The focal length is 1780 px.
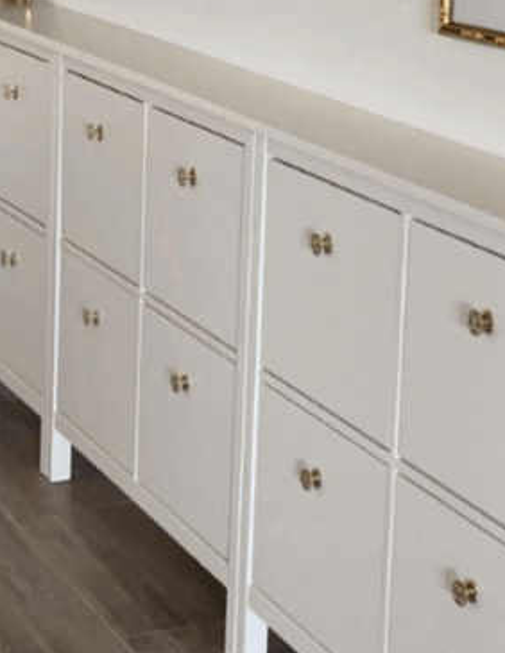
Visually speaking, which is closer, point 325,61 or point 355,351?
point 355,351

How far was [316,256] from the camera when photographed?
2616 millimetres

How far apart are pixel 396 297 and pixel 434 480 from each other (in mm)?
252

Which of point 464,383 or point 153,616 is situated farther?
point 153,616

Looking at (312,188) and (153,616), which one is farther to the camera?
(153,616)

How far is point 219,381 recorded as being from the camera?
117 inches

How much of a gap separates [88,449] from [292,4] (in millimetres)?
996

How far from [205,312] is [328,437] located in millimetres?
467

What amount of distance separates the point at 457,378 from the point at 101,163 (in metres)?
1.28

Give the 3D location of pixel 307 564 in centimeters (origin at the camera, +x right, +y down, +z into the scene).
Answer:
(8, 36, 272)

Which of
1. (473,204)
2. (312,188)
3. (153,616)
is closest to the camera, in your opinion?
(473,204)

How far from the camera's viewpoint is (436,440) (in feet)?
7.67

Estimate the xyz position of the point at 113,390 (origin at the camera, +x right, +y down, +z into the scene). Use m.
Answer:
(-0.27, 0.12, 3.41)

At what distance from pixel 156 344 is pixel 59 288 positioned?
493mm

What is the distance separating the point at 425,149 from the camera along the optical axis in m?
2.61

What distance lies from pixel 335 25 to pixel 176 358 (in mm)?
644

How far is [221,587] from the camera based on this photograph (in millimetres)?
3282

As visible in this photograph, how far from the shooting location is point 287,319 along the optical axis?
107 inches

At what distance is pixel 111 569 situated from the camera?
11.0 feet

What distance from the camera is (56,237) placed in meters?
3.62

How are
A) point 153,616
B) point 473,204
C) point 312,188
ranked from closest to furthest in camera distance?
point 473,204, point 312,188, point 153,616

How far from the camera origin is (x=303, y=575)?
8.96 feet

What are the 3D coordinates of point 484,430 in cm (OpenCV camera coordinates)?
(29, 13, 223)
